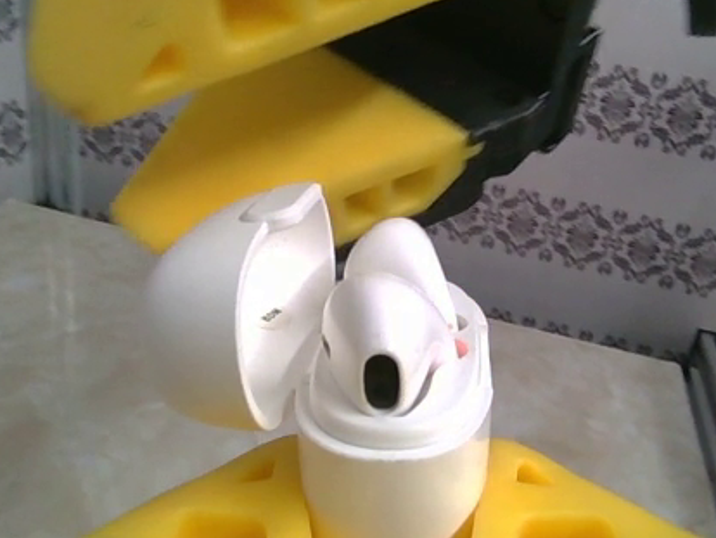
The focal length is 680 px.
What's the range from the camera to the lid located at (x=227, y=317)?
Answer:
approximately 2.5 inches
What's the range from the camera to the charging case located at (x=391, y=507)?
Answer:
approximately 2.6 inches
What's the range from the camera to point (x=370, y=172)?
Answer:
approximately 4.8 inches
What's the range from the camera to point (x=383, y=436)?
Answer:
approximately 2.5 inches
What's the range from the camera to point (x=462, y=523)?
Answer:
approximately 2.8 inches
What's the range from the camera to point (x=59, y=229)?
Answer:
approximately 27.9 inches
point (x=313, y=478) or point (x=583, y=73) nearer to camera
Answer:
point (x=313, y=478)
Camera-to-point (x=455, y=94) range?
Answer:
approximately 5.3 inches
